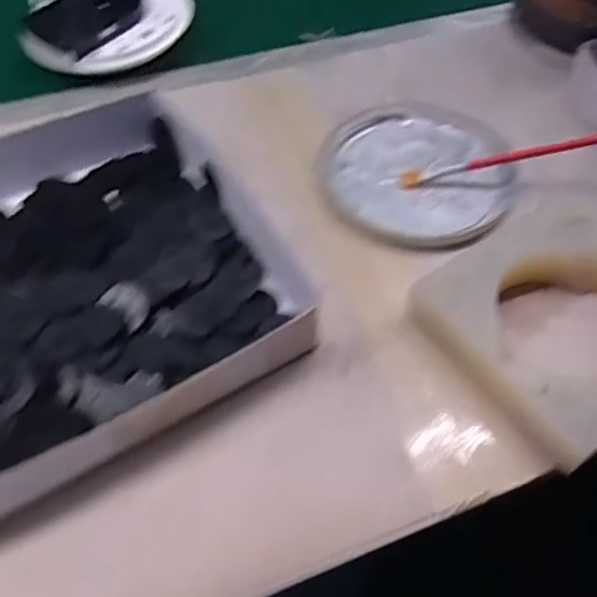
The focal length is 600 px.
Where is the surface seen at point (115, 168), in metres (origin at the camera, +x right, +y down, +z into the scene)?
(-0.120, -0.086, 0.413)

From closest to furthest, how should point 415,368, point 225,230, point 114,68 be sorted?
point 415,368, point 225,230, point 114,68

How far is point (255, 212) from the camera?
0.37m

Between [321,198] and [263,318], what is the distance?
9.4 centimetres

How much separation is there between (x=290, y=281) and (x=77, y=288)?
0.12 meters

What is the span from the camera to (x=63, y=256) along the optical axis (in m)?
0.35

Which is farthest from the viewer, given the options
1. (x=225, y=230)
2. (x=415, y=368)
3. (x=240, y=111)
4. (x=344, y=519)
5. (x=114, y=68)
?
(x=114, y=68)

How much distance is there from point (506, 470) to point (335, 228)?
175 millimetres

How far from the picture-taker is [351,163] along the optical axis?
1.348 ft

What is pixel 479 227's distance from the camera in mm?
373

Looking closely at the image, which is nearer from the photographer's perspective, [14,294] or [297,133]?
[14,294]

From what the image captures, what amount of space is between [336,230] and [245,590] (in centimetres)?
20.8

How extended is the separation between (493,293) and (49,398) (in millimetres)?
239

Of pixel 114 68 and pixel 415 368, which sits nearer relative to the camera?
pixel 415 368

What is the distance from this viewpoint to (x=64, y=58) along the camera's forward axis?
18.13 inches

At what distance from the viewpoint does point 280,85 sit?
18.27 inches

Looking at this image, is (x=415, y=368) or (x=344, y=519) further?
(x=415, y=368)

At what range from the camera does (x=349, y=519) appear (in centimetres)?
27.3

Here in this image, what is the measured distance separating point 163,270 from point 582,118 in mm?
308

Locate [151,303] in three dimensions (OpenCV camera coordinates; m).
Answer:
(-0.079, 0.003, 0.333)

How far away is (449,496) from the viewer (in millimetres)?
277

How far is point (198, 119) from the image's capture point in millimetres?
397

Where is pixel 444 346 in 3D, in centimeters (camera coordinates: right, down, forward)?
(7.9, 2.6, 31.6)
